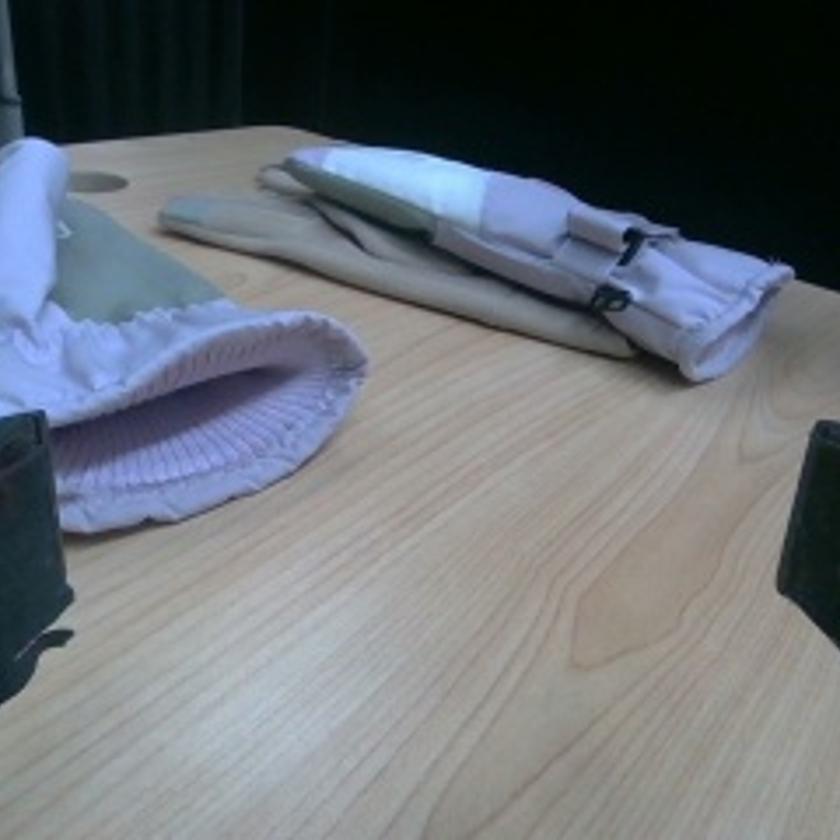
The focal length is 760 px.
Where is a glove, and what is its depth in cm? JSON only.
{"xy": [677, 288], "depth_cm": 30.0}
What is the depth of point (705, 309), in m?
0.292
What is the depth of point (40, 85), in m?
1.245
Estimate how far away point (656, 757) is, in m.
0.154
